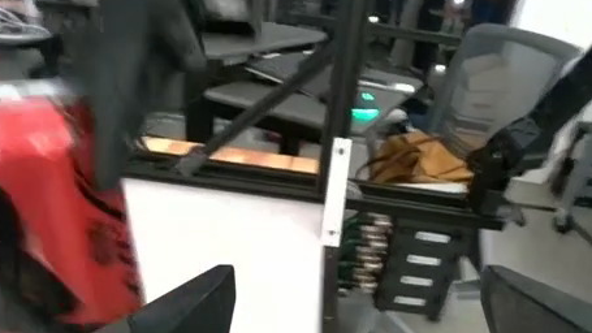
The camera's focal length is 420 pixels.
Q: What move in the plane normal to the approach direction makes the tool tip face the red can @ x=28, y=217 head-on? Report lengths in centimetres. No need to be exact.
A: left: 11 cm, up: 0 cm
